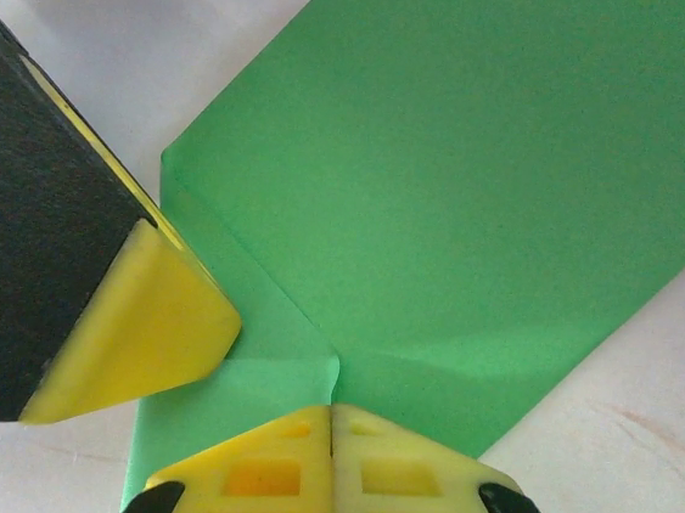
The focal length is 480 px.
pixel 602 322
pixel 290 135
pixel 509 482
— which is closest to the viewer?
pixel 509 482

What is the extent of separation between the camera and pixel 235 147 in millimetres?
116

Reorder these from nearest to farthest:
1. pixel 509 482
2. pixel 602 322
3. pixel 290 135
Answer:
pixel 509 482, pixel 602 322, pixel 290 135

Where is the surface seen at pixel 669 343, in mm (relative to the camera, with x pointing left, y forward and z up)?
(-58, 86, -15)

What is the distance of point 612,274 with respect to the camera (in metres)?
0.090

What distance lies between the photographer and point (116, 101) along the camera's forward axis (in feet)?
0.420

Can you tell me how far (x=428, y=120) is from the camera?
105 mm

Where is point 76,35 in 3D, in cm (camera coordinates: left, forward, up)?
(7.8, 13.7, 6.5)

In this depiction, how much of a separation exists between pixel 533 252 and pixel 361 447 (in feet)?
0.165

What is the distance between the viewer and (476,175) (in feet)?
0.328

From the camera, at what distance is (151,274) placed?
72 millimetres

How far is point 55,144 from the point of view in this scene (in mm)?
62

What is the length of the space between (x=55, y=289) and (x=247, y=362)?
4.7cm

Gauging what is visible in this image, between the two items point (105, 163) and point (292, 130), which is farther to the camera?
point (292, 130)

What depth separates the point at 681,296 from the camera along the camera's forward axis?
8.7cm

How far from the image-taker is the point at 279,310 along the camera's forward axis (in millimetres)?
105

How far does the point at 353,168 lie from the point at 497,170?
30mm

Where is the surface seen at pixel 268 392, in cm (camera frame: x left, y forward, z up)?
(1.6, 10.1, -2.9)

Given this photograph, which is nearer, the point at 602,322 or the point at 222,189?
the point at 602,322

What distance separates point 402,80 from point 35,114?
0.246 feet

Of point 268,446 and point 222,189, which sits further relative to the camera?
point 222,189

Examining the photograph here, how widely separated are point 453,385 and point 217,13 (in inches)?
4.32

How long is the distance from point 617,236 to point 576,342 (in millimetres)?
21
